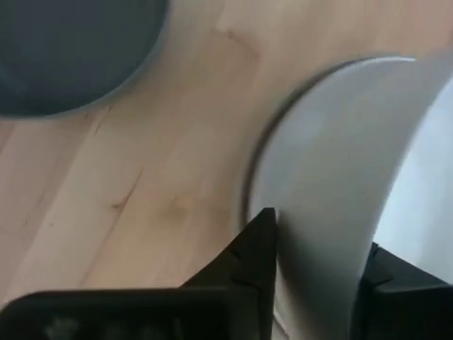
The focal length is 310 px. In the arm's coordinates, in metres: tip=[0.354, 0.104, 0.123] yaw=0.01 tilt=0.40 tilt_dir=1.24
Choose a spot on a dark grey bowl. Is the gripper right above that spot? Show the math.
Dark grey bowl: at (58, 50)
Spot straight below the gripper: (260, 195)
Gap right in the picture ≈ -0.146 m
Gap up in the picture ≈ 0.104 m
Picture right, in the arm's axes = (cos(yaw), sin(yaw)) = (cos(0.01), sin(0.01)) = (1.000, 0.010)
Picture up, in the arm's axes = (-sin(yaw), cos(yaw)) = (-0.010, 1.000)
Move = gap right × picture right + gap up × picture up = -0.146 × (1.000, 0.010) + 0.104 × (-0.010, 1.000) = (-0.147, 0.103) m
New position = tip + move = (0.354, 0.104) + (-0.147, 0.103) = (0.207, 0.207) m
Length of the move = √((-0.147)² + 0.103²) = 0.179 m
Lined up (within 0.02 m)? 0.179 ≥ 0.02, so no
